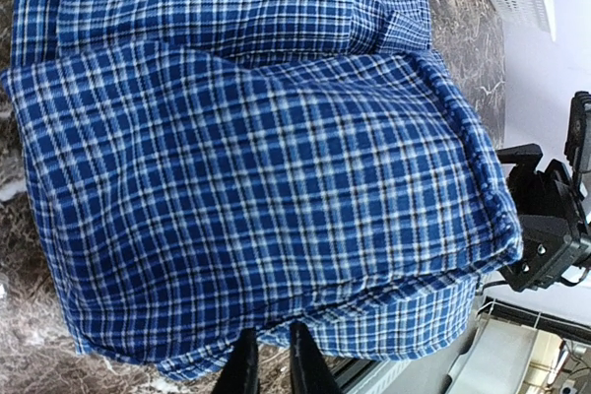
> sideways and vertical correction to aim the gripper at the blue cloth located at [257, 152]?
left by 5 mm; up by 54 mm
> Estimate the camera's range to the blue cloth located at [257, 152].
84 mm
